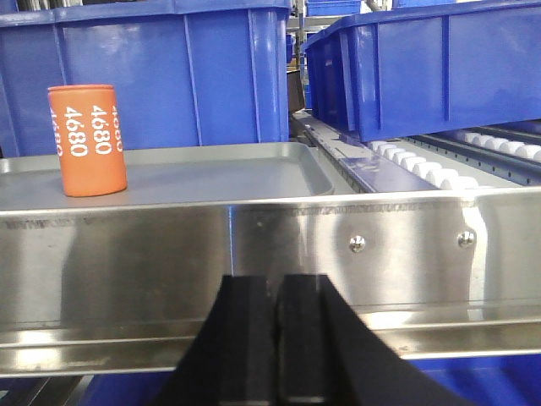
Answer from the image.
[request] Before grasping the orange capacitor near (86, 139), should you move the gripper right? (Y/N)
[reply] N
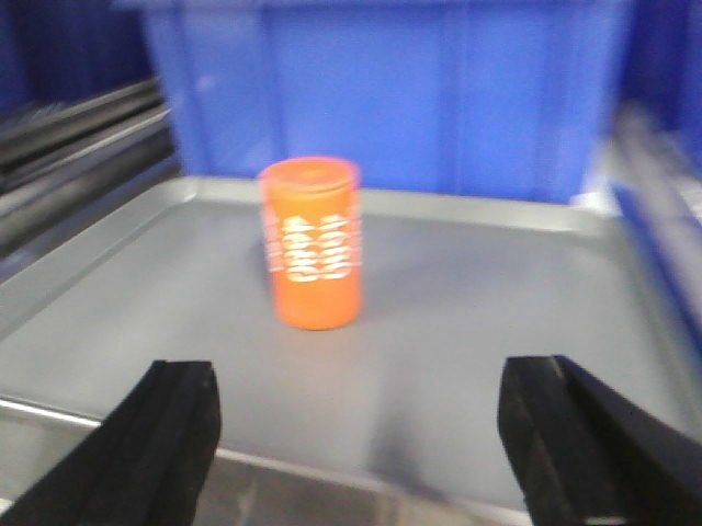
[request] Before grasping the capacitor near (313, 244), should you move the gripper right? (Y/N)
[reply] N
